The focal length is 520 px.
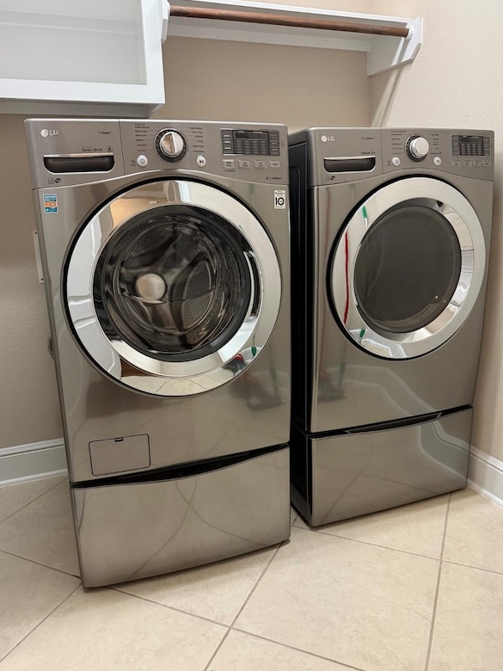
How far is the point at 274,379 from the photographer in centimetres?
135

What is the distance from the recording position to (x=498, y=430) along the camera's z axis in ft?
5.36

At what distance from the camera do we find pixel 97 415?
122 centimetres

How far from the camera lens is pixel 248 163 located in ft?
4.04

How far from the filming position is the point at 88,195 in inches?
43.8

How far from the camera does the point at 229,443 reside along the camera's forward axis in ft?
4.43

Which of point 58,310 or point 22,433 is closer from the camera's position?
point 58,310

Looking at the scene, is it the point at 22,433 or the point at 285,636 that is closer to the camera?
the point at 285,636

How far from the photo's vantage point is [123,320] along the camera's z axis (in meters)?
1.23

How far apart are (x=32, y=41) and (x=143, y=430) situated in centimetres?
131

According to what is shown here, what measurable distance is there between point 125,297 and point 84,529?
58 cm

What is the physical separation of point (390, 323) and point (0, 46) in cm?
148

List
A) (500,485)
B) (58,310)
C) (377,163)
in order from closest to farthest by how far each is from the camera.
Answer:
(58,310) < (377,163) < (500,485)

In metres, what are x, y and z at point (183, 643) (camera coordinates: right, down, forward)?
(-0.15, 0.70, 1.17)

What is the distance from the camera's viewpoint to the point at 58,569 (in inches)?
56.1

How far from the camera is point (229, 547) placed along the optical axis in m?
1.42

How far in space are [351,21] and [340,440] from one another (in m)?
1.44

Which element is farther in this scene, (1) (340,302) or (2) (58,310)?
(1) (340,302)

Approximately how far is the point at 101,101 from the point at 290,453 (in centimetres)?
116

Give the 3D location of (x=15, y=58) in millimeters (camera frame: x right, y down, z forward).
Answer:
(-749, -879, 1650)

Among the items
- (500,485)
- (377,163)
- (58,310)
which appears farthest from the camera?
(500,485)

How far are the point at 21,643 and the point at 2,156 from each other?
1425mm

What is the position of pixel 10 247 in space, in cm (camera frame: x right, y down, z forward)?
(-82, -30, 177)
